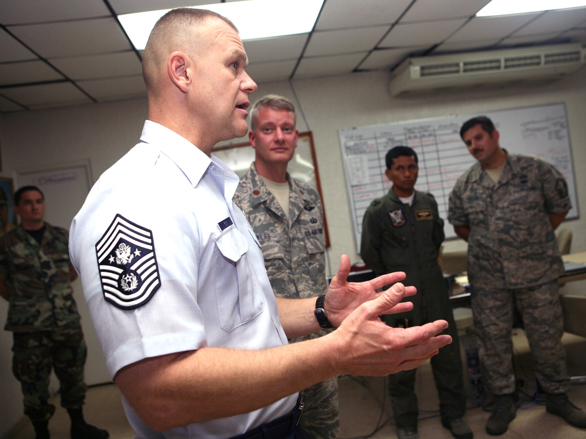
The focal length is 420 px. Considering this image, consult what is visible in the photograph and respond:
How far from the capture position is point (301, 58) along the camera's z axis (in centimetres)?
368

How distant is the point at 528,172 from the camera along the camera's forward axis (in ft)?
8.25

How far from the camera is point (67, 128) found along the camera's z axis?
4071 millimetres

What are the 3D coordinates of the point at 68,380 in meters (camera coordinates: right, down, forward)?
(-1.60, 1.15, 3.02)

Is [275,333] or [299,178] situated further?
[299,178]

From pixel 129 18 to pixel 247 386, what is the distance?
2.56 m

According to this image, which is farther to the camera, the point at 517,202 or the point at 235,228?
the point at 517,202

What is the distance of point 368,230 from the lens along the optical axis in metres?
2.67

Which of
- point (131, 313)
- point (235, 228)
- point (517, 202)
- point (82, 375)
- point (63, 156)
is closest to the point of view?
point (131, 313)

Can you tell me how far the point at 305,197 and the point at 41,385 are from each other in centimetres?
231

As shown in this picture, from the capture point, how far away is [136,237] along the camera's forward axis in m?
0.63

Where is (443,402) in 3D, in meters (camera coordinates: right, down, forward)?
(0.91, 1.11, 2.54)

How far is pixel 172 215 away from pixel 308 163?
364cm

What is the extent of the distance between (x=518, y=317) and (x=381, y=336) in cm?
294

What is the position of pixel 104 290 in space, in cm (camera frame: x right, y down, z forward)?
(-28, 11, 62)

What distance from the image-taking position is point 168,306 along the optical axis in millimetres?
614

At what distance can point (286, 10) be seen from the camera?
9.00ft

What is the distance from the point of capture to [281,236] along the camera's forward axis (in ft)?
6.42

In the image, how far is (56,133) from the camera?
4064mm

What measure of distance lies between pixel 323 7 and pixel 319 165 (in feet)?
5.75

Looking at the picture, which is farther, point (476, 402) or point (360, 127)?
point (360, 127)

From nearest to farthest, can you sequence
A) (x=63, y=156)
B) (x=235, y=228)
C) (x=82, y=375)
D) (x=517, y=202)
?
1. (x=235, y=228)
2. (x=517, y=202)
3. (x=82, y=375)
4. (x=63, y=156)

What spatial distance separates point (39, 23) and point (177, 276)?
8.26ft
